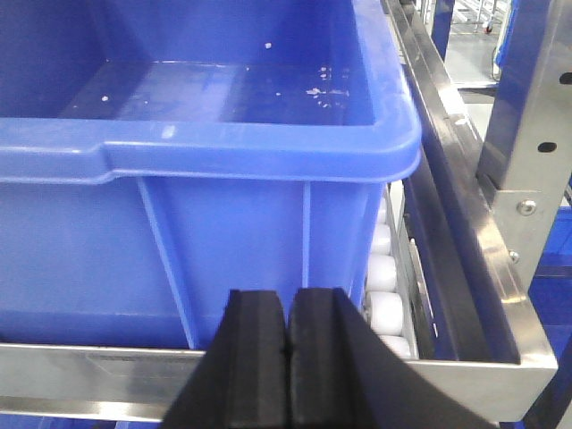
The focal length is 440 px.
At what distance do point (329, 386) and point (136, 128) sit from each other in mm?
121

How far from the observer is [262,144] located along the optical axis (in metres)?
0.157

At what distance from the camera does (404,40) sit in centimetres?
63.1

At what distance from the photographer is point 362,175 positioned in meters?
0.160

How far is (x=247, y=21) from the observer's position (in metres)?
0.567

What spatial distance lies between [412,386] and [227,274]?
0.511 ft

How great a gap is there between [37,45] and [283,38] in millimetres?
284

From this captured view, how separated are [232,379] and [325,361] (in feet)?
0.062

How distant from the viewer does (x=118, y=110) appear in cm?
50.5

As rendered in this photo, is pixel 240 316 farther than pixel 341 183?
No

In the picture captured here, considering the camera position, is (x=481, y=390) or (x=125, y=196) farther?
(x=481, y=390)

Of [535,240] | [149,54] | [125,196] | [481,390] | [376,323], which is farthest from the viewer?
[149,54]

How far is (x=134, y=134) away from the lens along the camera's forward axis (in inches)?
6.38

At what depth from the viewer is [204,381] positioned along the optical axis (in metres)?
0.079

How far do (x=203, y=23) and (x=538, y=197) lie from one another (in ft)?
1.450

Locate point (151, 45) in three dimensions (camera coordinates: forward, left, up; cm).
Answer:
(59.3, 18.0, 20.5)

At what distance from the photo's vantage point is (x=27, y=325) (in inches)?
10.27

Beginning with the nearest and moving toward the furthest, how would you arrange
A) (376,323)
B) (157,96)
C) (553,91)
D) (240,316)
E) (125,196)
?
(240,316)
(125,196)
(553,91)
(376,323)
(157,96)

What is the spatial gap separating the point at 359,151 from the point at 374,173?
0.011 metres

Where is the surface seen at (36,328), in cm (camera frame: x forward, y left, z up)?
(26.3, 14.8, -7.7)

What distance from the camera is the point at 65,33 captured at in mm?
511

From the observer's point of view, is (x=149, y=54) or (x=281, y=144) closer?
(x=281, y=144)

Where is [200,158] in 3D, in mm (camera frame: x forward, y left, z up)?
(159, 31, 14)
